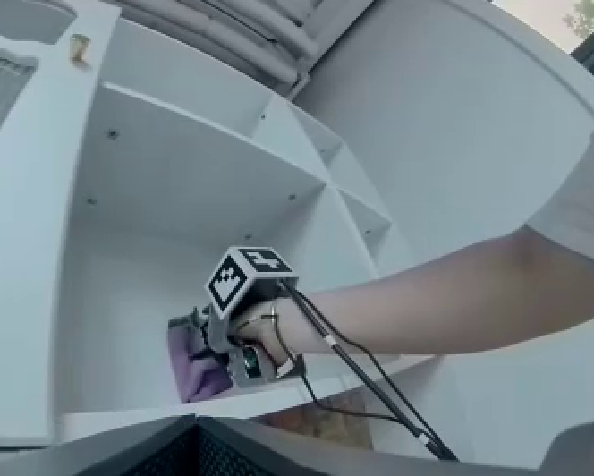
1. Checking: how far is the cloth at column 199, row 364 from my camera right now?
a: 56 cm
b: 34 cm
b: 34 cm
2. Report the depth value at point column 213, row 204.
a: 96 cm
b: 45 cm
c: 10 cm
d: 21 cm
b: 45 cm
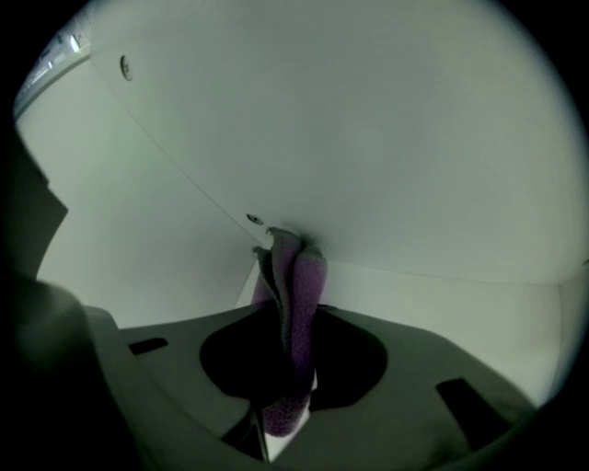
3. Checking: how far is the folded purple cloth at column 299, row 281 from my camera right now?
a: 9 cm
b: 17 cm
a: 9 cm
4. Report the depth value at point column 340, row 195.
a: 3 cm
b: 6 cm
b: 6 cm
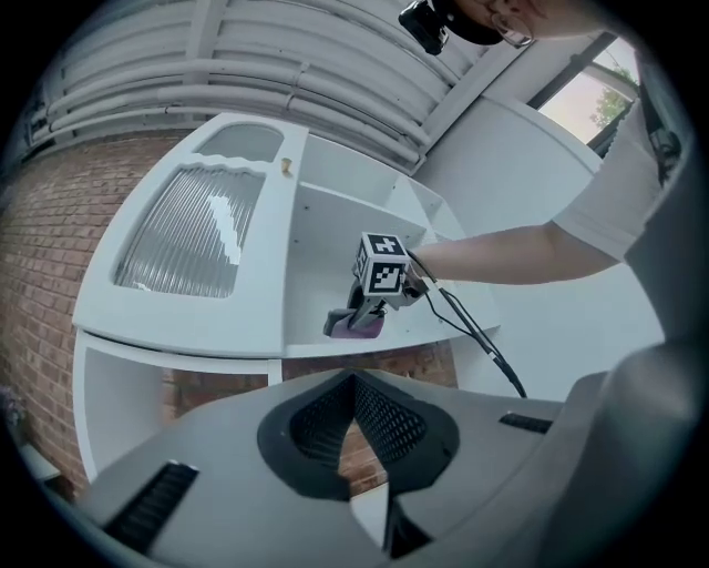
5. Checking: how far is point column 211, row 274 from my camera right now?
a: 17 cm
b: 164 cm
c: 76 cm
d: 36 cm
a: 17 cm
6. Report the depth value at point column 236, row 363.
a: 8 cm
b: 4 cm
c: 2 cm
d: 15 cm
d: 15 cm
